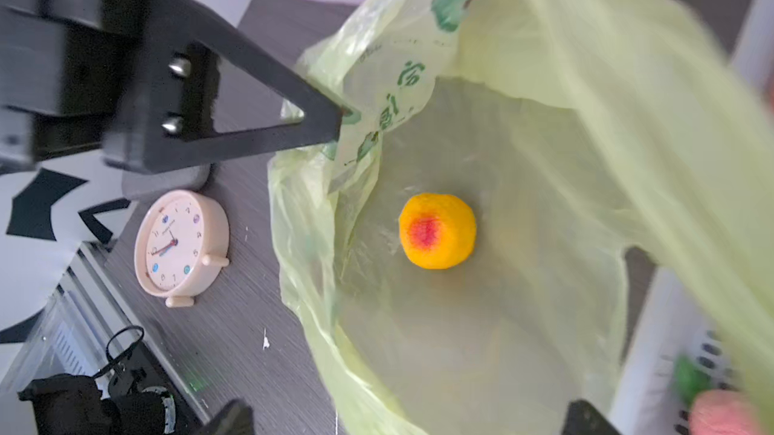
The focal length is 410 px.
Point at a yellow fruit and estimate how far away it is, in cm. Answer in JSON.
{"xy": [438, 223], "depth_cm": 35.1}
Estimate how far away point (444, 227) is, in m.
0.350
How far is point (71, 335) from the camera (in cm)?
58.2
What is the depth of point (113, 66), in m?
0.145
